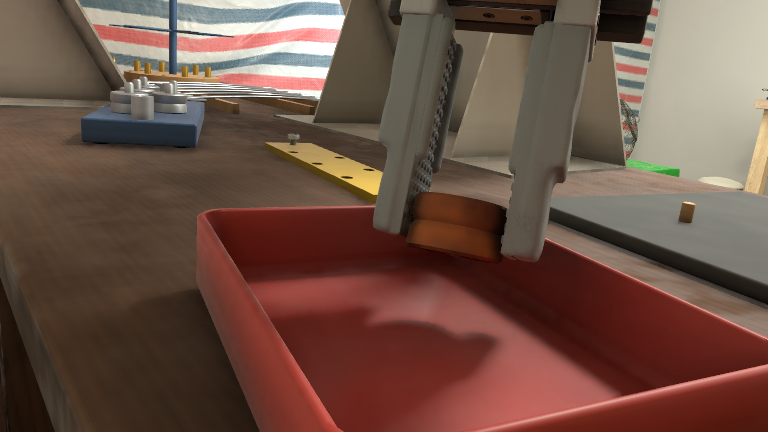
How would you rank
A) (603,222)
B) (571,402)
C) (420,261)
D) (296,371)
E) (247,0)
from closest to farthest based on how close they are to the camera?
(296,371) < (571,402) < (420,261) < (603,222) < (247,0)

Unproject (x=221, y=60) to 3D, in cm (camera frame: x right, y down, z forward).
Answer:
(-60.9, -58.3, 222.9)

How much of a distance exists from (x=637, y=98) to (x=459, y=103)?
3767 millimetres

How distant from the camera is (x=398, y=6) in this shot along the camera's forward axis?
0.233m

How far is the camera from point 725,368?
0.158 meters

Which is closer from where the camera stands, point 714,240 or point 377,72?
point 714,240

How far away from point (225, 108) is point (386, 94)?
22.5cm

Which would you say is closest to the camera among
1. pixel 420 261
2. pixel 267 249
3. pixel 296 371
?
pixel 296 371

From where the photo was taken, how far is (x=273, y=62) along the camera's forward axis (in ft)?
7.791

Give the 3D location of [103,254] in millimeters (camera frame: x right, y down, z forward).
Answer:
(-117, 16, 248)

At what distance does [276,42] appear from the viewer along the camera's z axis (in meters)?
2.357

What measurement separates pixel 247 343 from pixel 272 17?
7.733 ft

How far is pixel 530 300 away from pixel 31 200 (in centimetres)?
26.2

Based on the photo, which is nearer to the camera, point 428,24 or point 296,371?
point 296,371

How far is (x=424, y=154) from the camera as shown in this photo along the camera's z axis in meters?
0.195

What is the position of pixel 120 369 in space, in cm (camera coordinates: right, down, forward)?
(-7.2, 4.2, 16.3)

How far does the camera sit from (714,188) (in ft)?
1.865

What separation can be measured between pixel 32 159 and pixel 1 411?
648 mm

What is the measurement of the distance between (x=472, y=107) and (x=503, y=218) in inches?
16.26

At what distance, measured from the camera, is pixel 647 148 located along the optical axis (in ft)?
13.704

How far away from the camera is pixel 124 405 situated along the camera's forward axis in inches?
5.81

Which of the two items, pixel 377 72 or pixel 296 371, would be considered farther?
pixel 377 72

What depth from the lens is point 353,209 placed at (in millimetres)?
242
